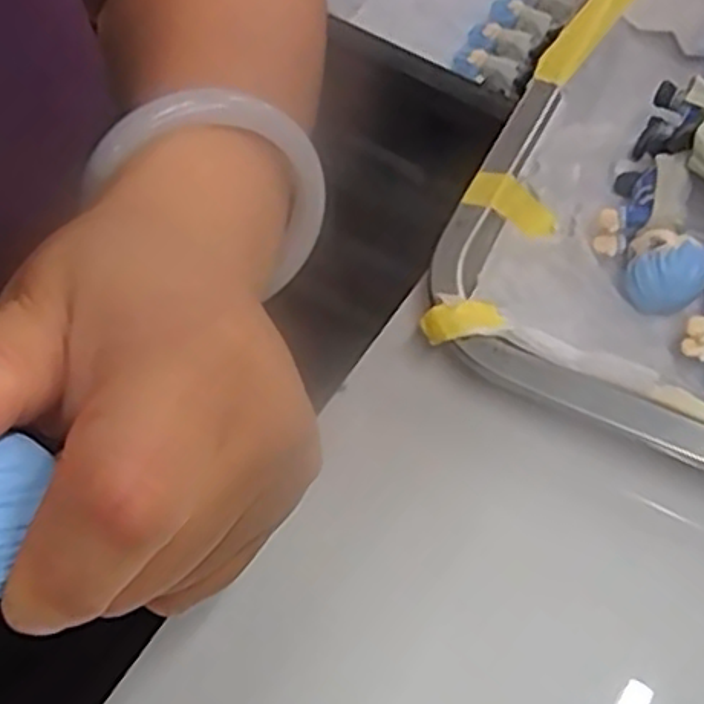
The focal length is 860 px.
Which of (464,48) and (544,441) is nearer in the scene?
(544,441)

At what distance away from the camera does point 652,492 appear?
272 mm

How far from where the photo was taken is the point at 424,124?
0.594m

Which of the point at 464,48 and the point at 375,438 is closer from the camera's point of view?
the point at 375,438

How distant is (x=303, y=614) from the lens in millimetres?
267

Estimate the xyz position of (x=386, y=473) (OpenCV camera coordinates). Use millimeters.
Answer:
(12, 41, 282)

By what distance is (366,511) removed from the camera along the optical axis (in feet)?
0.912

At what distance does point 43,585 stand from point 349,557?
6.20 inches

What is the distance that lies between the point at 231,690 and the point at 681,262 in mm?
197

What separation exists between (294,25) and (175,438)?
0.703 feet

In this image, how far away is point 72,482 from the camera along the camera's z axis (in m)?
0.118

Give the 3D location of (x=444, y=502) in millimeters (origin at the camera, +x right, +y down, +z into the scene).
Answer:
(31, 50, 279)

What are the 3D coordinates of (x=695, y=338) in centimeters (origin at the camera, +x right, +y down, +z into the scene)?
(11.2, -0.4, 27.3)

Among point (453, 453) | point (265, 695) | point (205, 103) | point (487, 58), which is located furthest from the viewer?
point (487, 58)

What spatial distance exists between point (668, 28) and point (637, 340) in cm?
14.3

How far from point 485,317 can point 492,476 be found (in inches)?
2.06

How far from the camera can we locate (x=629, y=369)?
270 mm

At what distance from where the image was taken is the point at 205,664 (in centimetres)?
25.9

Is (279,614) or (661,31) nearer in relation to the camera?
(279,614)

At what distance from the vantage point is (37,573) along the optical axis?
0.409 ft

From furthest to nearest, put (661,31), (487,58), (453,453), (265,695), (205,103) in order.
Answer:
(487,58)
(661,31)
(453,453)
(265,695)
(205,103)

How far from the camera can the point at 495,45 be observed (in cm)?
68.7

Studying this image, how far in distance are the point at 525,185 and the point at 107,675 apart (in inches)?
9.12
